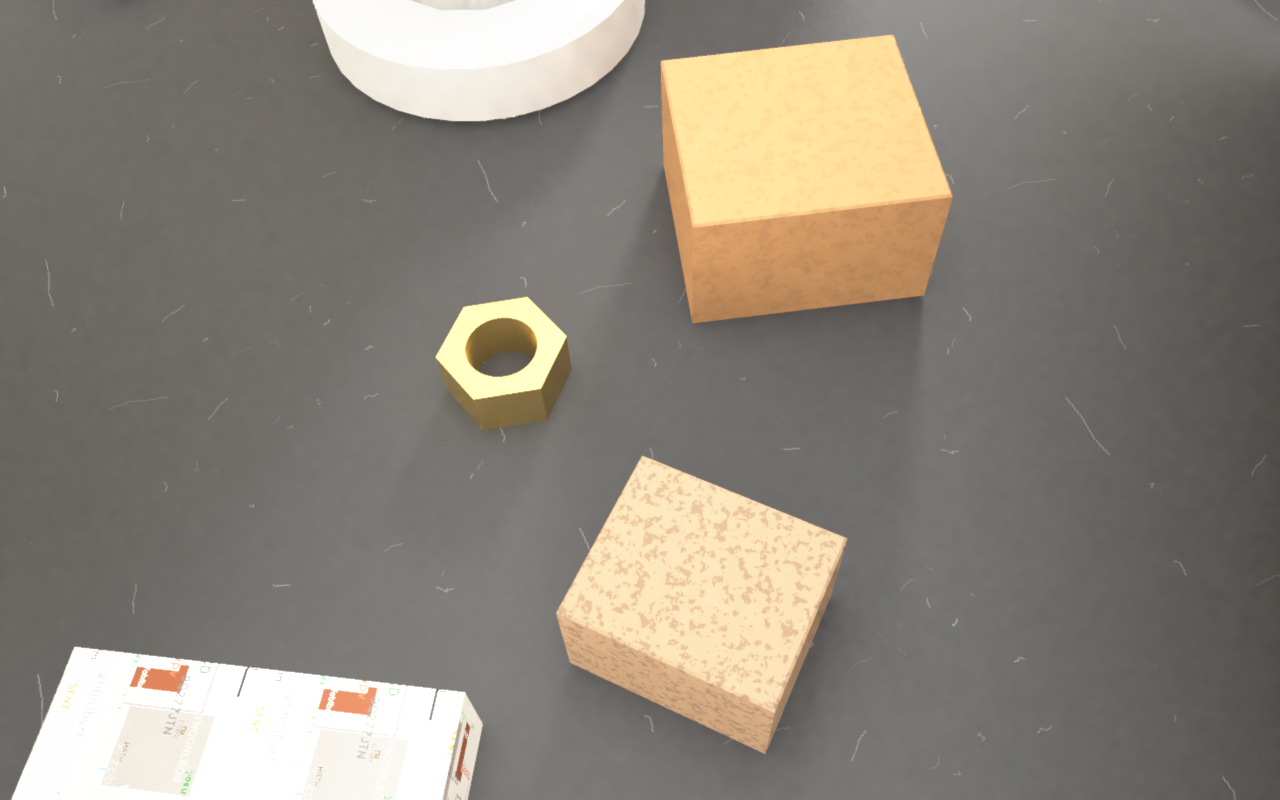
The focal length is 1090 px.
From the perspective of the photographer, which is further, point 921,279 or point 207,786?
point 921,279

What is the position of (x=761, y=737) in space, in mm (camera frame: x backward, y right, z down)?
(-302, 34, 93)

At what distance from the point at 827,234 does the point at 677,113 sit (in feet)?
0.223

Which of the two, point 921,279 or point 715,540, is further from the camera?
point 921,279

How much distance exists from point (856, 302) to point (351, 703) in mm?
220

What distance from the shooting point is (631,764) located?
31.4 cm

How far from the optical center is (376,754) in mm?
287

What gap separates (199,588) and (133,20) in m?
0.292

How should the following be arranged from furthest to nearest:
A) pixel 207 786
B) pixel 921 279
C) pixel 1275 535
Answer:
pixel 921 279 > pixel 1275 535 > pixel 207 786

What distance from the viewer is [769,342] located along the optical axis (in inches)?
15.37

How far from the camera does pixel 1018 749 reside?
1.023 ft

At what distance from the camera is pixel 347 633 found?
1.110 feet

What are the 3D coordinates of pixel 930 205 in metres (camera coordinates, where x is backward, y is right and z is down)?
(-0.356, 0.095, -0.063)

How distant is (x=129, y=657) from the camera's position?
0.996 feet

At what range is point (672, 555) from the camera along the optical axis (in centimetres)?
30.2

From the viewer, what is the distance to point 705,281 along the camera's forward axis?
375 mm

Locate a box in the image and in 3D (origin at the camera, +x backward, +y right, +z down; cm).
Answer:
[701,601], at (-29.5, 1.7, 5.4)

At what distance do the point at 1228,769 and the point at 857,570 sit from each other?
0.377 feet
